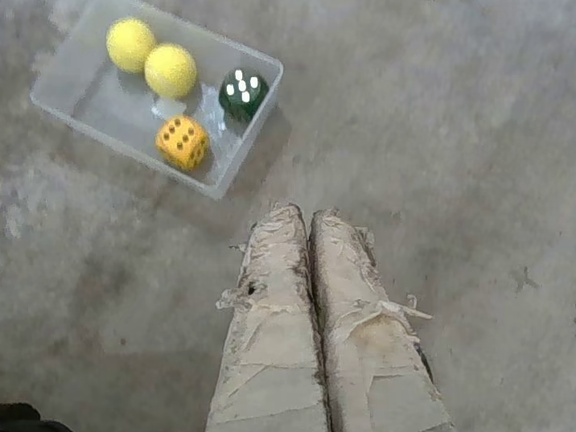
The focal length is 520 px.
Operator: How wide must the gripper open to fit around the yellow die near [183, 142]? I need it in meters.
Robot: 0.067 m.
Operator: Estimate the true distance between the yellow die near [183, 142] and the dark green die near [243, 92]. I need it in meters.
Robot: 0.096 m.
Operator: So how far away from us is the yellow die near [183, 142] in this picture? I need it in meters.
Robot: 0.635 m.
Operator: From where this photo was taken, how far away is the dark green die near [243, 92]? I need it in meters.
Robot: 0.640 m.
